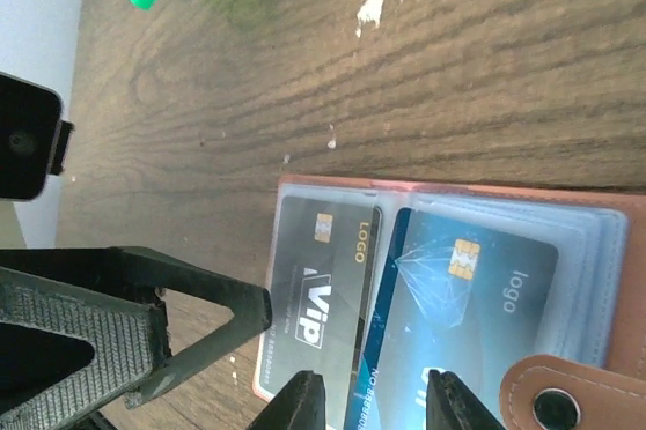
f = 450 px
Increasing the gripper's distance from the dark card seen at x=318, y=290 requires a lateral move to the right.
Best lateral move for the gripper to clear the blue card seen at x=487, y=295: left.
